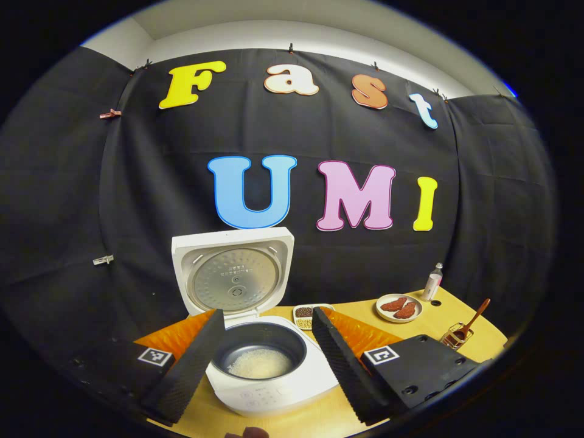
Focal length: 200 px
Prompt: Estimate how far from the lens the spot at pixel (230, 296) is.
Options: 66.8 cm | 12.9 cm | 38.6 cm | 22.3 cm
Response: 38.6 cm

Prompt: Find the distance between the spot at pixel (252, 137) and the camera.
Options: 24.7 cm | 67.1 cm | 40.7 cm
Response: 67.1 cm

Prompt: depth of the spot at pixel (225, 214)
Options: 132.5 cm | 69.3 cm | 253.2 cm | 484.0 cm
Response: 69.3 cm

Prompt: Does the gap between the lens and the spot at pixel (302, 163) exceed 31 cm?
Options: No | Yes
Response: Yes

